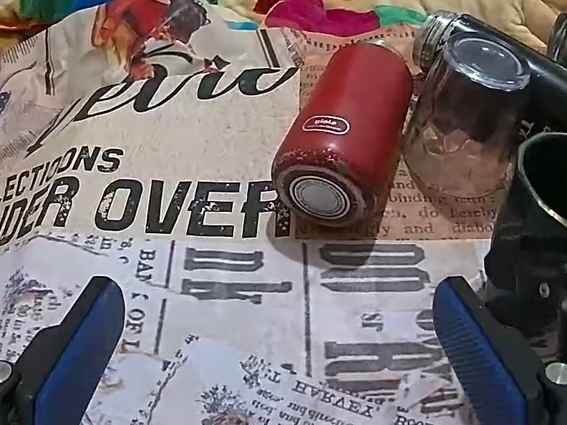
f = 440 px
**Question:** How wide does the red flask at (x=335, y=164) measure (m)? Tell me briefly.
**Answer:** The real-world width of the red flask at (x=335, y=164) is close to 0.057 meters.

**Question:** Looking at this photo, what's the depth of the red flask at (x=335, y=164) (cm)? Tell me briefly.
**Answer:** In this image, the depth of the red flask at (x=335, y=164) is roughly 20.5 centimeters.

